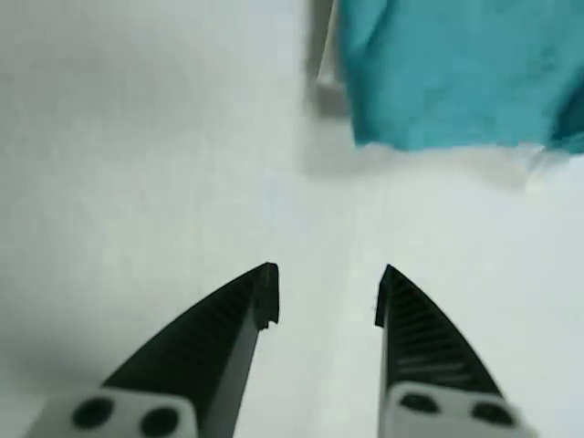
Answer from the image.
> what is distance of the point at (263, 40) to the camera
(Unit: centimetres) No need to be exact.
It's roughly 24 cm from the lens.
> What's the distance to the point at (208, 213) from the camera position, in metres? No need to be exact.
It's roughly 0.25 m from the lens.
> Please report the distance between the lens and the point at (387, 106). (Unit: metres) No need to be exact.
Approximately 0.20 m.
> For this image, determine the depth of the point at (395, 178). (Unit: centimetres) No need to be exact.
I'd estimate 25 cm.
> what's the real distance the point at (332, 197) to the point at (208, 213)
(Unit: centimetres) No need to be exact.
That's roughly 8 cm.
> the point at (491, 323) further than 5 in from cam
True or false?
True
